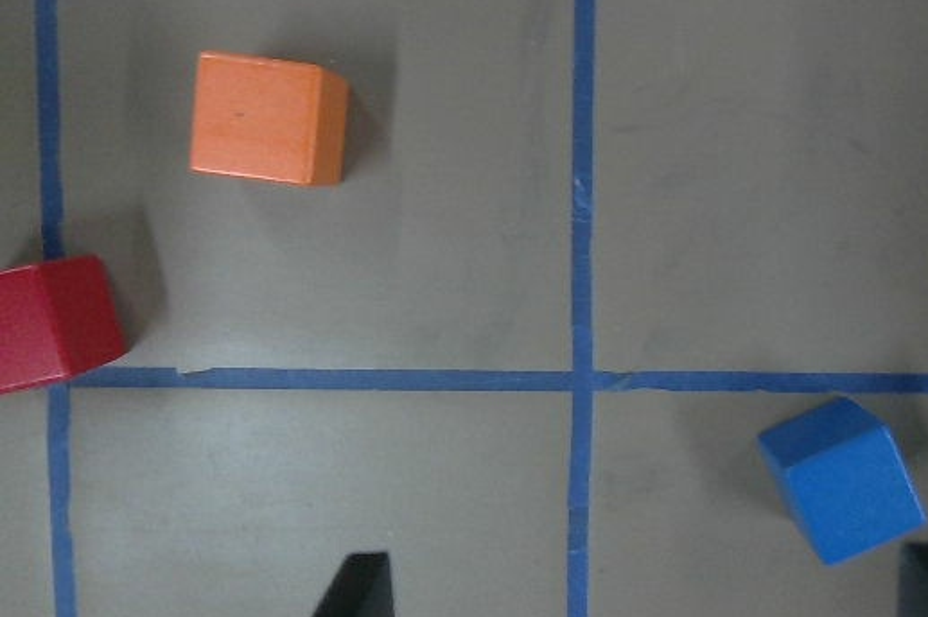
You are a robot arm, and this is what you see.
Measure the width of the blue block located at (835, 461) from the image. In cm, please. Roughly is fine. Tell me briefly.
Best guess: 5 centimeters.
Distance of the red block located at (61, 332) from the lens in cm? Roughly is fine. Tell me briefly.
Its depth is about 35 centimeters.
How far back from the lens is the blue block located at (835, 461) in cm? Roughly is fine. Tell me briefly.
The depth is 36 centimeters.
